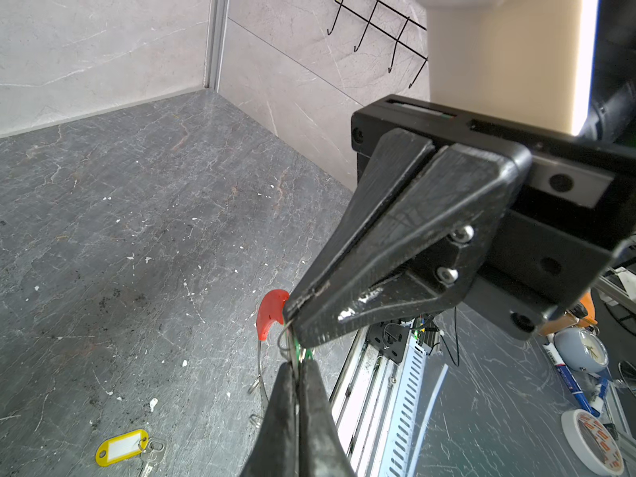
What distance separates pixel (x=365, y=151) from the camera (centimetres)? Just the number. -> 12.9
Estimate how far from the lens pixel (x=229, y=202) is. Use centimetres. Just the number. -> 55.7
How far does the camera sit from pixel (x=432, y=152) (centimetres)? Just the number. -> 9.6
Is pixel (x=78, y=91) more distant from the camera than 90 centimetres? -> Nope.
pixel (x=470, y=212) or pixel (x=446, y=395) nearer to camera -> pixel (x=470, y=212)
